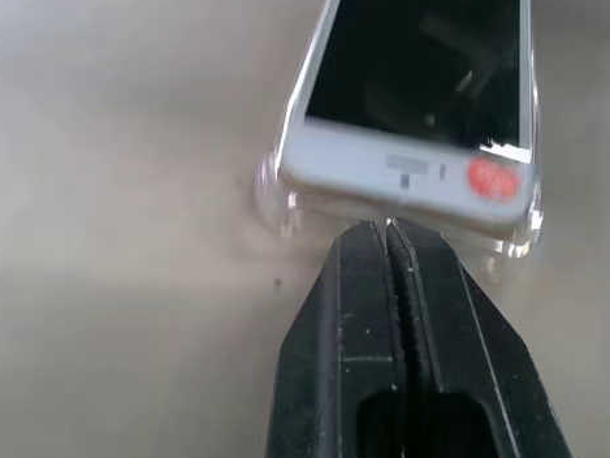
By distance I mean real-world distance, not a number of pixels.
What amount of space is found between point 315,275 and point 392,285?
1.09 inches

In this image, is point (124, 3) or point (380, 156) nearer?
point (380, 156)

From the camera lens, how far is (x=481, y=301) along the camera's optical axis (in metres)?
0.068

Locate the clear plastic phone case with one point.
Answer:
(273,197)

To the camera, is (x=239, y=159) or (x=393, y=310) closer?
(x=393, y=310)

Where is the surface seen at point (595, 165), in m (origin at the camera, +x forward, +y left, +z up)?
(0.118, -0.069, 0.015)

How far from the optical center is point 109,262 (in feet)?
0.339

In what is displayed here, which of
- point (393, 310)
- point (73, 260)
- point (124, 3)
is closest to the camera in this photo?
point (393, 310)

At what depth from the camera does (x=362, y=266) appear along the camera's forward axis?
0.266ft

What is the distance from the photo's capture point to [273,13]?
140 millimetres

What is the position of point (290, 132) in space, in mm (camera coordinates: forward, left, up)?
(110, 3, 21)

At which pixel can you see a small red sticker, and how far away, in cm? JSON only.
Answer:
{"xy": [492, 178], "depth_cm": 10.5}

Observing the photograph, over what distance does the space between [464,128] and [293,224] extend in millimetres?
44

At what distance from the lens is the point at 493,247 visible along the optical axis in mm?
103

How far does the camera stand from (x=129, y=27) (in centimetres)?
13.7

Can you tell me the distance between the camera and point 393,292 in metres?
0.071

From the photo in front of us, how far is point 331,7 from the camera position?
13.0 cm

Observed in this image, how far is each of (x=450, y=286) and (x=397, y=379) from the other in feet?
0.052

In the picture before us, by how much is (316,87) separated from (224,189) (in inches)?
1.23
